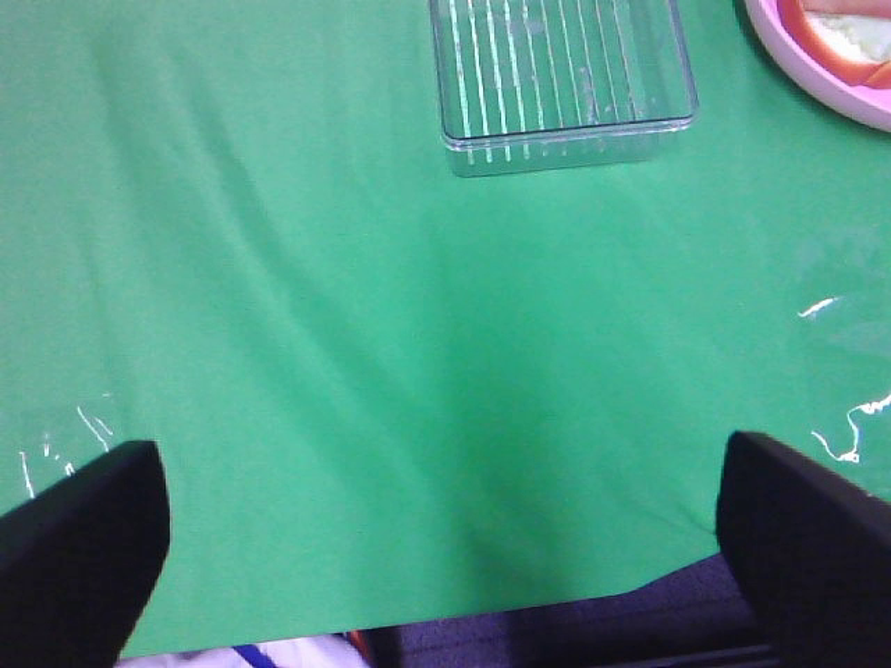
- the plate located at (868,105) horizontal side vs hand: Right
